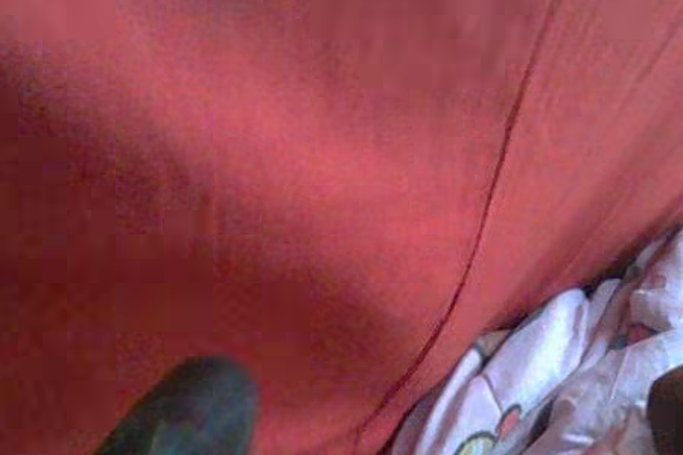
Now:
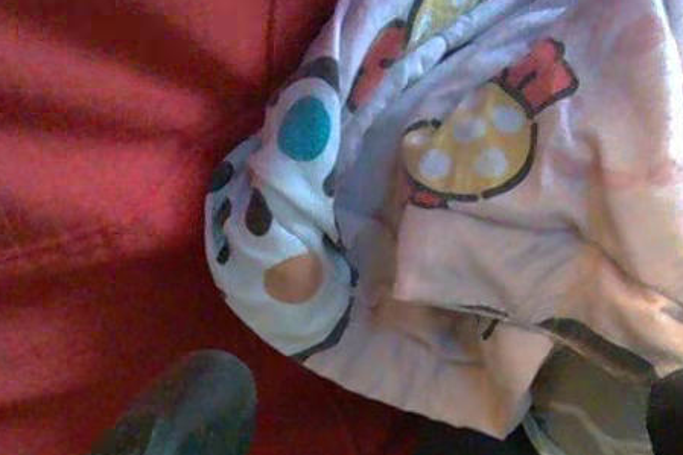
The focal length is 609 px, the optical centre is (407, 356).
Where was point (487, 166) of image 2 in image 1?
out of view
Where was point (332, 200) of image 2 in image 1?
out of view
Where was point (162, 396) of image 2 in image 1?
on the gripper
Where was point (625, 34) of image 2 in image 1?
out of view
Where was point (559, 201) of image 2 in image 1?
out of view
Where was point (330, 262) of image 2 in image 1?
out of view
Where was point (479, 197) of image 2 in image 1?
out of view
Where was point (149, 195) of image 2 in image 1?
out of view
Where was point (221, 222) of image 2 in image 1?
out of view
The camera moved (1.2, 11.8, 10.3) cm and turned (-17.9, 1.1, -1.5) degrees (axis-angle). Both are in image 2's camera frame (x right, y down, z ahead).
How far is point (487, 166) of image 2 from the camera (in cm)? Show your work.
Same point in image 1: out of view, so can't triangulate
Depth by eye: about 26.1 cm
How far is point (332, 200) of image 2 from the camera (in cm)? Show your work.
Same point in image 1: out of view, so can't triangulate
Depth by eye: about 27.7 cm
